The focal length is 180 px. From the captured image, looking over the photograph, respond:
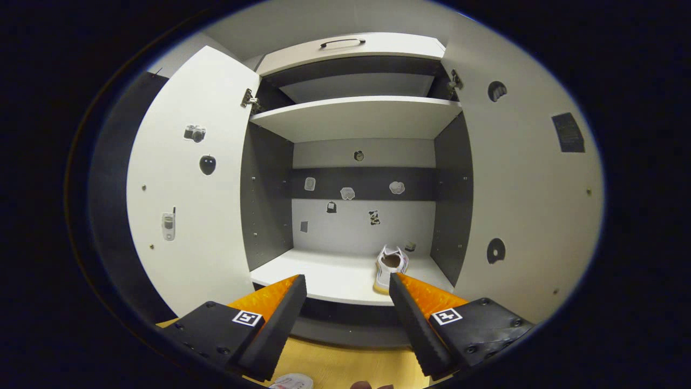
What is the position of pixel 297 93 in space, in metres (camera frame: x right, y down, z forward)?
(-0.166, -0.406, 0.467)

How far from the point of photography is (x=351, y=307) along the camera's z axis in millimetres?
474

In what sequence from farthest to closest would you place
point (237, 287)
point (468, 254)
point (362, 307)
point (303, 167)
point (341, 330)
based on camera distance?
point (303, 167)
point (362, 307)
point (341, 330)
point (237, 287)
point (468, 254)

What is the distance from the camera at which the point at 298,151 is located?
605 millimetres

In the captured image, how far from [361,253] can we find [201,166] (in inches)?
21.57

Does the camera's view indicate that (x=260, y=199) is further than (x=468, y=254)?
Yes

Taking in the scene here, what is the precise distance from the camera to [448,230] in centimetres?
37.8

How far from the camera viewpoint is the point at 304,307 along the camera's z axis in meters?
0.46

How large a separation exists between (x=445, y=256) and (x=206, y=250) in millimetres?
541

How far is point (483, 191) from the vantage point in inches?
8.13

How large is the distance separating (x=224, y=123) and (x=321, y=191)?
0.41 metres

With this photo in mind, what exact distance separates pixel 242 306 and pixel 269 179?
1.423 feet

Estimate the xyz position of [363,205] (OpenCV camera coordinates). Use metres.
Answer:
(0.055, 0.025, 0.575)

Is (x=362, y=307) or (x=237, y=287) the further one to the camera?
(x=362, y=307)

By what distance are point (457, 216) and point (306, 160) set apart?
20.55 inches

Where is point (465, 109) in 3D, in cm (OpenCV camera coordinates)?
(21.7, -18.6, 22.0)

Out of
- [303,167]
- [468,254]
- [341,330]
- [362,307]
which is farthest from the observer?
[303,167]

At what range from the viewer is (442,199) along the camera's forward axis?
17.31 inches

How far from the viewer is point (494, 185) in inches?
6.99

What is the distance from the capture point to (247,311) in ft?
0.24

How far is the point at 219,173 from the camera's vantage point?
263mm

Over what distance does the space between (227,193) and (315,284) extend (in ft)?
0.98

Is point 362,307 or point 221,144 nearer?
point 221,144
